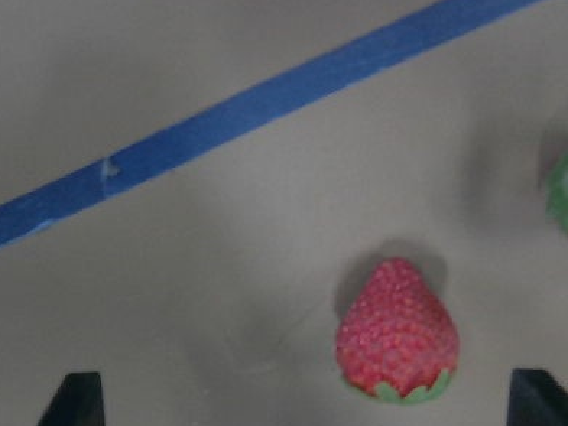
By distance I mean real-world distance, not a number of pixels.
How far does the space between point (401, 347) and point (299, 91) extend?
66mm

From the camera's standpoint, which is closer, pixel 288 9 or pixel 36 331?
pixel 288 9

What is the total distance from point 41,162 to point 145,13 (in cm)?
4.2

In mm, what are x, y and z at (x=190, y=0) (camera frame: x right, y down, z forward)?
(-20, -45, 144)

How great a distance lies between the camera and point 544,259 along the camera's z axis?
0.20 m

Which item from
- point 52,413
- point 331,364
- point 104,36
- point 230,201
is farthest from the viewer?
point 331,364

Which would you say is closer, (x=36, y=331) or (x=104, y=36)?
(x=104, y=36)

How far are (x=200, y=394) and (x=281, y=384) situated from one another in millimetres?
24

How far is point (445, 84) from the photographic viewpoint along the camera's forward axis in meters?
0.17

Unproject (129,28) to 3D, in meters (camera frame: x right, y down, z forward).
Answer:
(-0.033, -0.040, 0.144)

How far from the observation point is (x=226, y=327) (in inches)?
7.21

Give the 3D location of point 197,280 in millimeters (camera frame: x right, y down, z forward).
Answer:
(-23, 18, 175)

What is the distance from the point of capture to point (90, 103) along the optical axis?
0.490 ft

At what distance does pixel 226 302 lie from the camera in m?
0.18

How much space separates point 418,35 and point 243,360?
0.321 ft

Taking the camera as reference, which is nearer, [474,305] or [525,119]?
[525,119]

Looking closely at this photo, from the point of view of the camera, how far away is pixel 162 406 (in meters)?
0.19

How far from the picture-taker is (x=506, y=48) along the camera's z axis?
0.537 feet

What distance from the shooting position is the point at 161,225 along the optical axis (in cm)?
16.6

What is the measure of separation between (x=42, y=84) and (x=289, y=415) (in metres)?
0.12

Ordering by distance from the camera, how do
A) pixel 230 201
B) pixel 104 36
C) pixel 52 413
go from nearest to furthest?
pixel 52 413, pixel 104 36, pixel 230 201

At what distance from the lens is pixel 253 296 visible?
18.1 cm

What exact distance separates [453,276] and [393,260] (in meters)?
0.02
